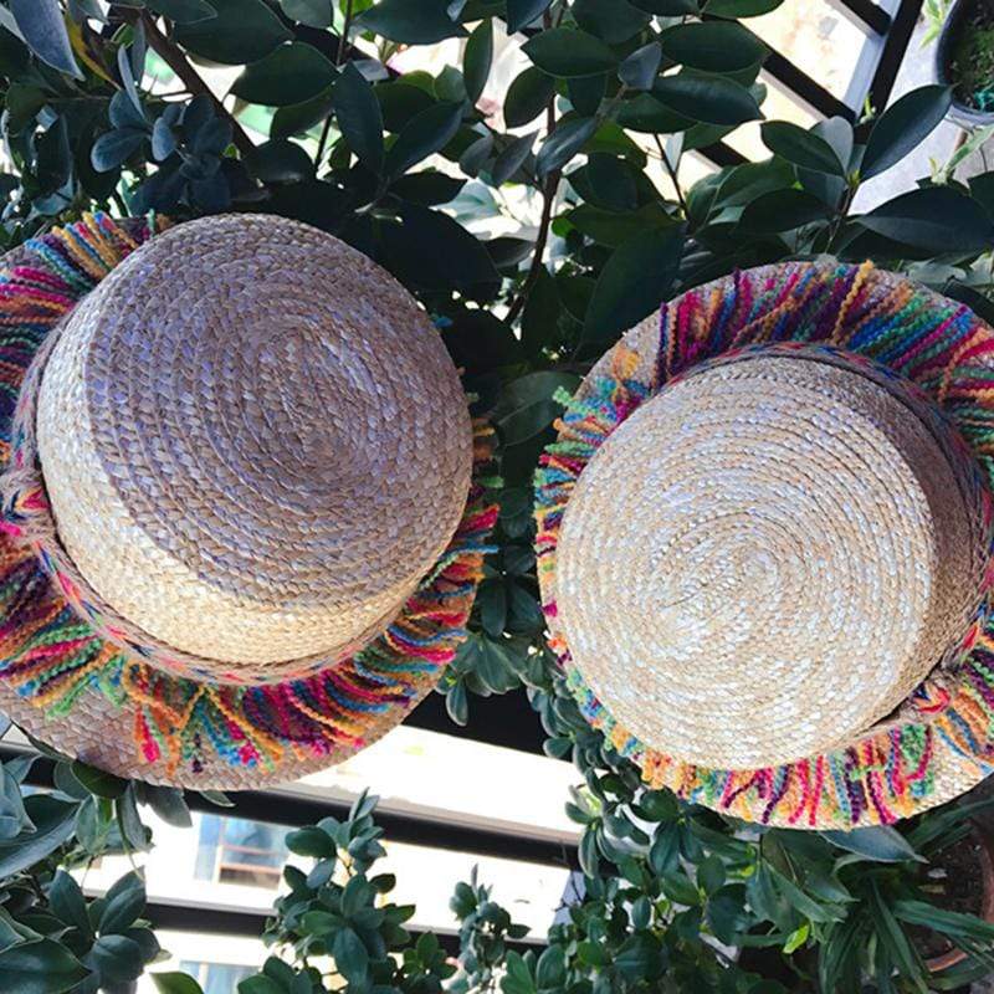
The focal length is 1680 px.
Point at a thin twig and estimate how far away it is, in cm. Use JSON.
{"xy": [189, 76], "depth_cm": 84.3}
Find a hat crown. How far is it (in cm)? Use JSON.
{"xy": [252, 444], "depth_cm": 70.1}
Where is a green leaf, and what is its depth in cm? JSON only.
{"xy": [634, 281], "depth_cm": 82.1}
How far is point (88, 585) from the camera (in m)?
0.714
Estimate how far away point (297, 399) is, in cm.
71.5
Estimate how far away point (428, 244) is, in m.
0.846
